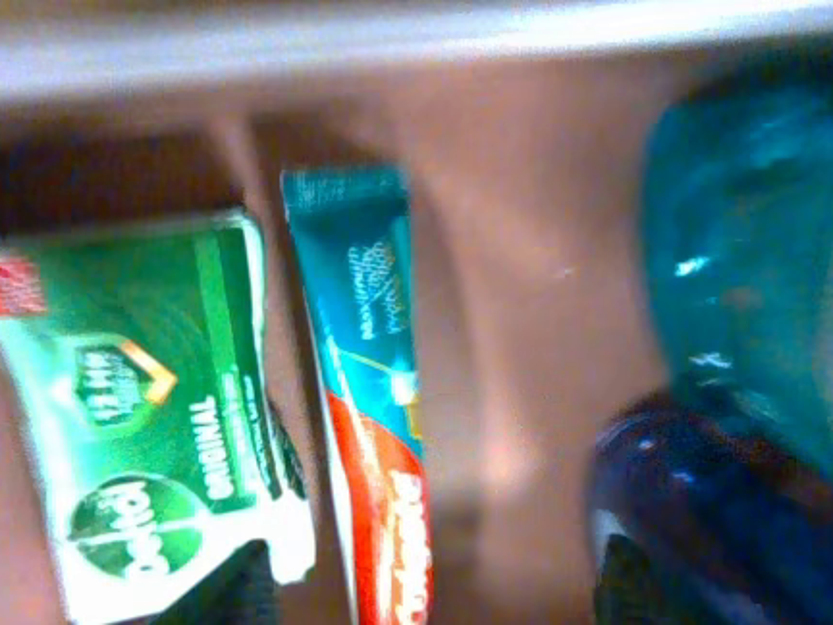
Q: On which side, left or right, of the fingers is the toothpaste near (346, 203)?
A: With the gripper as reference, the toothpaste near (346, 203) sits to the left.
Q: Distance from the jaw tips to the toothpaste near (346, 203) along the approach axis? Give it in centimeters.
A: To be level with the toothpaste near (346, 203), the gripper must still advance 7 centimeters.
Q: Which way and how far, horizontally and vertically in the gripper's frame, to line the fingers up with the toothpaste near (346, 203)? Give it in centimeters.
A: Aligning the claw with the toothpaste near (346, 203) in the gripper's own frame takes 2 centimeters left and 4 centimeters up.
